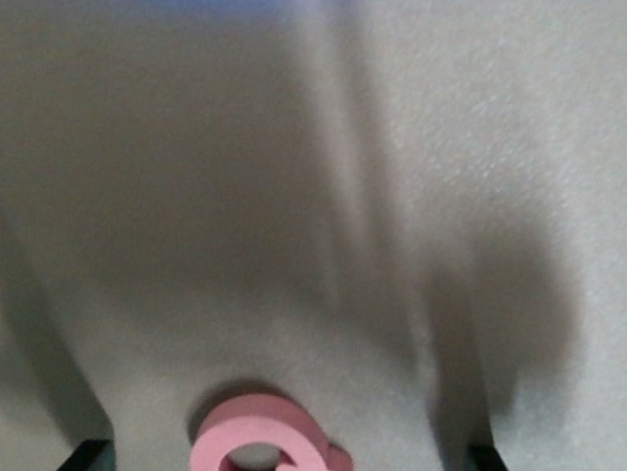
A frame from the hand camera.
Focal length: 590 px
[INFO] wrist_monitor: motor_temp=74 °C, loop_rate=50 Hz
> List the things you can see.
A pink curved piece, two dark gripper tips, shadows, a pale surface
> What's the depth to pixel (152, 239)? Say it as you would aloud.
Twelve centimetres.
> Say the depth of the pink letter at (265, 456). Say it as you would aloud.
Fourteen centimetres.
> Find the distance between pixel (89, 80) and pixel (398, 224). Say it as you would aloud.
Seven centimetres.
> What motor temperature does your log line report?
The log reports a motor temperature of 74 °C.
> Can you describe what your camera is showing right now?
A pink, ring-shaped piece that looks like a foam letter lies at the bottom of the view between two dark gripper tips, with soft shadows across a pale surface.
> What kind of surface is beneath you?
It is a plain, pale greyish surface with a slightly speckled texture.
